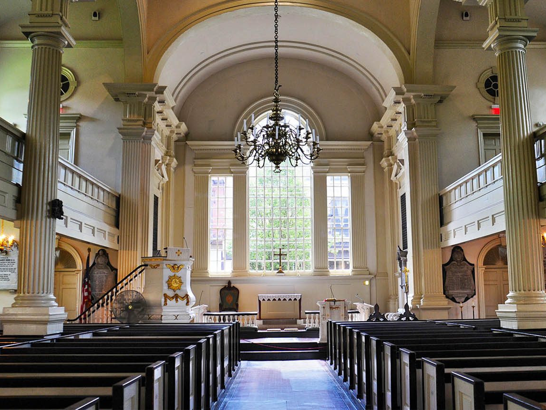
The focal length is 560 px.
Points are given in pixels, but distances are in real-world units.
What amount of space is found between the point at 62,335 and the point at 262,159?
11424 millimetres

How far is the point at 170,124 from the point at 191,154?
1868mm

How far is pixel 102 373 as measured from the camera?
379 centimetres

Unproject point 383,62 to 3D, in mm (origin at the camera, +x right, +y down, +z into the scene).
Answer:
(2998, -3880, 15167)

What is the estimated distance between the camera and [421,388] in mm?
4016

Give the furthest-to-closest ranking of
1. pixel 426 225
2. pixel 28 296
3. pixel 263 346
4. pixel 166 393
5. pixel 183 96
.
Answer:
pixel 183 96 > pixel 426 225 > pixel 263 346 > pixel 28 296 > pixel 166 393

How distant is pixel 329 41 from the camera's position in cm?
1629

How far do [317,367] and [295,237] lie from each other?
867 cm

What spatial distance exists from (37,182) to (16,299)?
160 cm

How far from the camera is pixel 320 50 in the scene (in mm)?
16827

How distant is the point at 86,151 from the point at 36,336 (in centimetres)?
770

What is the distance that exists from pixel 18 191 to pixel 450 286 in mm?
9589

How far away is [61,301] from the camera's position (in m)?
14.0

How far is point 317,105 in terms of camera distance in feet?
58.1

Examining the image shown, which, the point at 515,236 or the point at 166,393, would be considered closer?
the point at 166,393

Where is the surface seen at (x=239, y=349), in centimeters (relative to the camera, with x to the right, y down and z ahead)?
(-62, 267, 1041)

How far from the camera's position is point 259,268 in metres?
17.4

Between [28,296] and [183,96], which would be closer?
[28,296]

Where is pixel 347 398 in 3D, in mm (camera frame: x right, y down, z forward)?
(843, 2178, 6280)

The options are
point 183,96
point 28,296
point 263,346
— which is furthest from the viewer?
point 183,96

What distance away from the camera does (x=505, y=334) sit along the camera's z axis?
21.0ft

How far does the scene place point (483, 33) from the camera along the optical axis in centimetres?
1409
